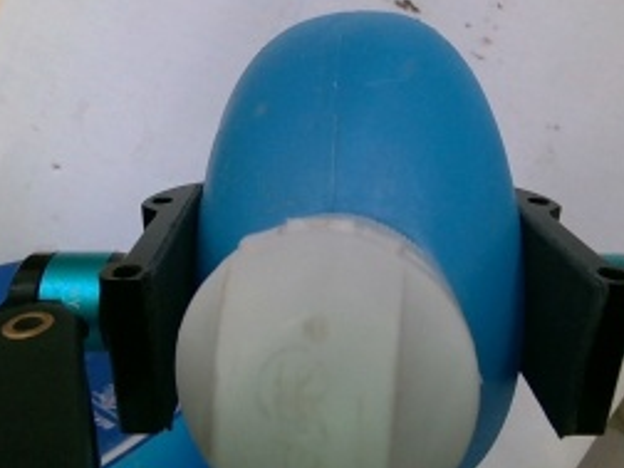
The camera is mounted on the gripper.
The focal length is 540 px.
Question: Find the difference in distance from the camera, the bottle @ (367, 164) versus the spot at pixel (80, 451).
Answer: 0.030 metres.

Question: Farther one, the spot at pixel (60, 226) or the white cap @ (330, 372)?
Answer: The spot at pixel (60, 226).

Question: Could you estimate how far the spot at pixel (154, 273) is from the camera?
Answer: 0.079 metres.

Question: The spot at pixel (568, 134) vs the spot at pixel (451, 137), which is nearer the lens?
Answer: The spot at pixel (451, 137).

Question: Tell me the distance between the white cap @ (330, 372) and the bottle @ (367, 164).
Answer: 0.036 metres.

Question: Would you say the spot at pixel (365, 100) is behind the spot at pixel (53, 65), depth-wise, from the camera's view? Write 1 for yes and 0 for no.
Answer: 0

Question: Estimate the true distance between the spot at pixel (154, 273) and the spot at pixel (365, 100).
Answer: 0.043 metres.

